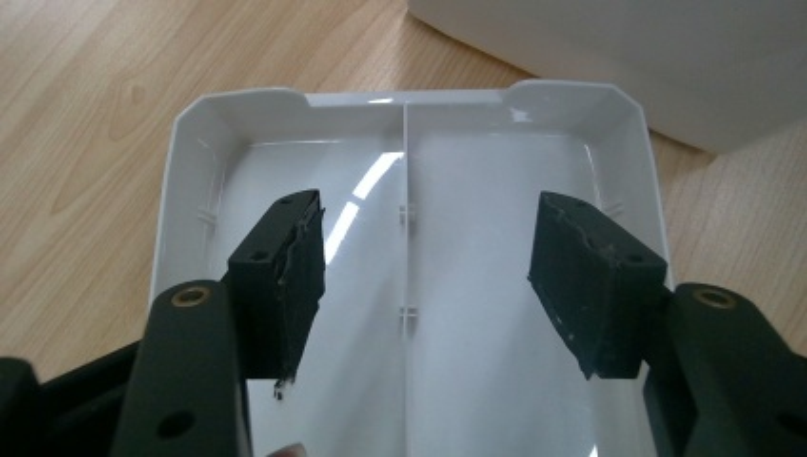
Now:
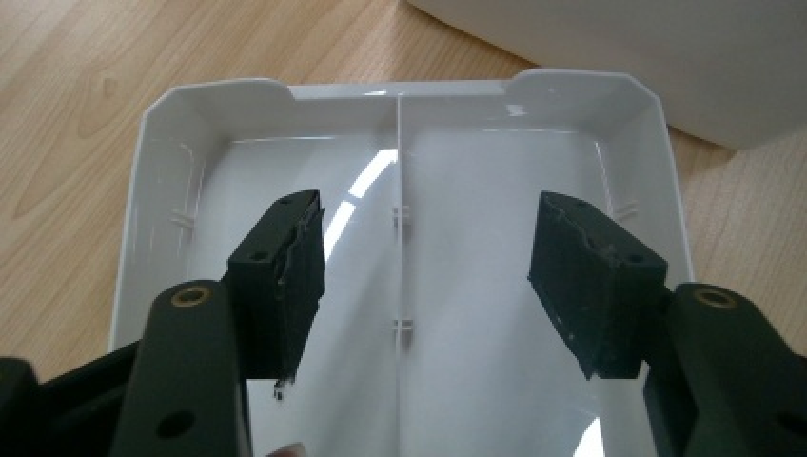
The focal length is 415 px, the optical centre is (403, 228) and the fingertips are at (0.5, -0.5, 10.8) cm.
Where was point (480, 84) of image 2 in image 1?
[480, 93]
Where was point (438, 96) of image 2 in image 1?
[441, 103]
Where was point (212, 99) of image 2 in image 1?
[235, 107]
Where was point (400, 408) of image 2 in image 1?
[406, 402]
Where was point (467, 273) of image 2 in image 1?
[468, 269]
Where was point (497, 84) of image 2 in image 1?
[495, 93]
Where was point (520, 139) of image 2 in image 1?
[517, 143]
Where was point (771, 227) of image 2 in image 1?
[748, 225]
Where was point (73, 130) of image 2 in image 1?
[104, 134]
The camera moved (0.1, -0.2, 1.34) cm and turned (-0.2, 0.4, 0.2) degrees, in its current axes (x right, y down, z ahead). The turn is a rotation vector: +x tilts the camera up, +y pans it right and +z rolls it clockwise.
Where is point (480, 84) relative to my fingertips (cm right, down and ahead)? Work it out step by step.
Match in image 1: (480, 93)
Lens distortion: small
Corrected for the turn = (480, 93) rotated by (0.2, -0.4, -0.2) degrees = (477, 91)
Shift in y = 91 - 84 = 7 px, too small to triangulate
Depth ≈ 15.0 cm
Right of the camera = (x - centre x) · depth / focal length = (480 - 403) · 15.0 / 415 = 2.8 cm
Down from the camera = (y - centre y) · depth / focal length = (84 - 228) · 15.0 / 415 = -5.2 cm
Offset = (right, down, depth) - fingertips = (2.8, -5.2, 15.0) - (0.5, -0.5, 10.8) = (2.3, -4.7, 4.2) cm
Between the fingers? no
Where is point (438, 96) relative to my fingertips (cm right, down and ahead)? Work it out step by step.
Match in image 1: (441, 103)
Lens distortion: small
Corrected for the turn = (441, 103) rotated by (0.2, -0.4, -0.2) degrees = (438, 101)
Shift in y = 101 - 96 = 5 px, too small to triangulate
Depth ≈ 15.2 cm
Right of the camera = (x - centre x) · depth / focal length = (438 - 403) · 15.2 / 415 = 1.3 cm
Down from the camera = (y - centre y) · depth / focal length = (96 - 228) · 15.2 / 415 = -4.8 cm
Offset = (right, down, depth) - fingertips = (1.3, -4.8, 15.2) - (0.5, -0.5, 10.8) = (0.8, -4.3, 4.4) cm
Between the fingers? no
